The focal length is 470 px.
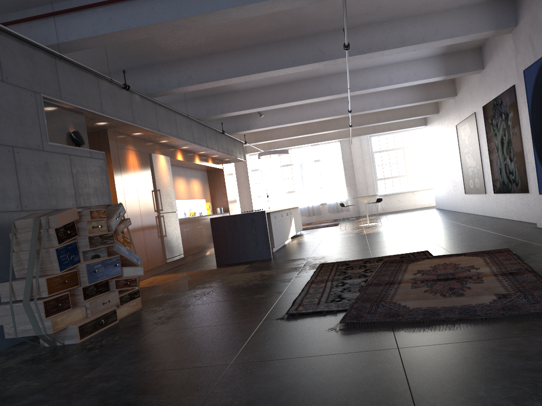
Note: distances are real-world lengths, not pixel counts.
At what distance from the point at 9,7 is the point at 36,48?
33.8 inches

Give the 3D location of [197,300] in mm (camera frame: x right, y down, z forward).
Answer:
(-1143, 1066, 5716)

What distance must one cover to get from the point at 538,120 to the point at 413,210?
13630 millimetres

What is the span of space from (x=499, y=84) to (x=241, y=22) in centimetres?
576

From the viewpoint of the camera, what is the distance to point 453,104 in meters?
14.2

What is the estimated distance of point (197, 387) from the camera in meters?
2.78

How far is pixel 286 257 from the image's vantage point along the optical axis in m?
9.03

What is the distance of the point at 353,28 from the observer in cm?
832

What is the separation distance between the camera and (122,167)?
8336 mm

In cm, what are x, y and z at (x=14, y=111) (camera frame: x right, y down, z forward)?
(-301, -110, 509)

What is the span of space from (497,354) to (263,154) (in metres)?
12.6

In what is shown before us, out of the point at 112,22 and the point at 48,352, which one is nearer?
the point at 48,352

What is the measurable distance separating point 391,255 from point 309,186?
15.7 meters

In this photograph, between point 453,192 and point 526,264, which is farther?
point 453,192

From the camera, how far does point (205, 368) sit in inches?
122

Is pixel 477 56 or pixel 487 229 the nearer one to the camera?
pixel 487 229

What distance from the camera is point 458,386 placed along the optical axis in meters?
2.29

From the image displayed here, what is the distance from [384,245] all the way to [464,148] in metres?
6.34

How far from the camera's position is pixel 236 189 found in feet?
76.6

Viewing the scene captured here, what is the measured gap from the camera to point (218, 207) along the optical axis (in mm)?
15030

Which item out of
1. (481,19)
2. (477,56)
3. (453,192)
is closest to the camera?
(481,19)

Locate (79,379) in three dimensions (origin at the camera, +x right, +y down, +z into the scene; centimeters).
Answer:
(-147, 116, 326)

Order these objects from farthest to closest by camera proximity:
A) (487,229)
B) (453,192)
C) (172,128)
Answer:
(453,192)
(172,128)
(487,229)
